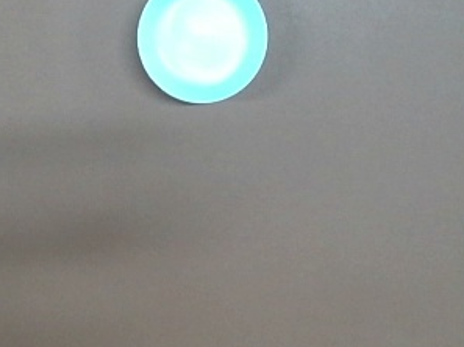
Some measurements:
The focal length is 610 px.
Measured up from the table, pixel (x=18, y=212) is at 0.00m.
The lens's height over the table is 0.61m.
